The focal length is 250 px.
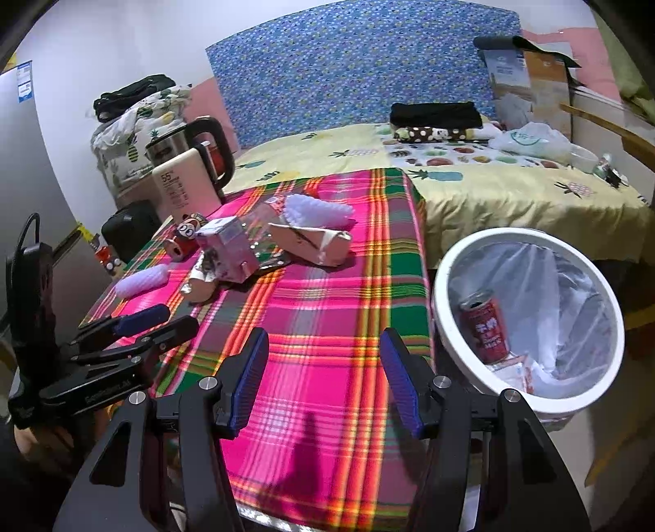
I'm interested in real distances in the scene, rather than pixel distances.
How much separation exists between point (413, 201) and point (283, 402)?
1.131ft

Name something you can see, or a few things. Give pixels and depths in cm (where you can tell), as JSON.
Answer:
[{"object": "floor", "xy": [614, 429]}, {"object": "white wall", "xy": [122, 48]}, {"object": "grey fridge", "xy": [29, 163]}, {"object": "bed", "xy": [470, 180], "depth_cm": 55.6}]

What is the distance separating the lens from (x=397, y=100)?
111.3 cm

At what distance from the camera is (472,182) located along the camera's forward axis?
0.551 metres

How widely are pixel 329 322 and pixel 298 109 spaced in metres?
1.444

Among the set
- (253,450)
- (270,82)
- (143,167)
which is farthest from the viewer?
(270,82)

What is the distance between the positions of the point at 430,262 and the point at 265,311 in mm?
495

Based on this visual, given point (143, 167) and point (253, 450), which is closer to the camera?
point (253, 450)

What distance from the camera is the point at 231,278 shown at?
286mm

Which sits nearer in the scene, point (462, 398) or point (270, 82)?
point (462, 398)

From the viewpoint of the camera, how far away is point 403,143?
0.927 meters

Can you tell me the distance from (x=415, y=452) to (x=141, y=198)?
139.0cm

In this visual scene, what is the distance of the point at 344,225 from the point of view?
348mm

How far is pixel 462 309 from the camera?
269mm

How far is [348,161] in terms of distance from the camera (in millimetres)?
830

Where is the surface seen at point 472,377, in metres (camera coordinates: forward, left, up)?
(0.152, -0.114, -0.078)

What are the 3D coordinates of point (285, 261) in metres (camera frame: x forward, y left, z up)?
(0.313, 0.043, 0.014)

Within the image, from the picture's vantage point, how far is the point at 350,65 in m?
1.028
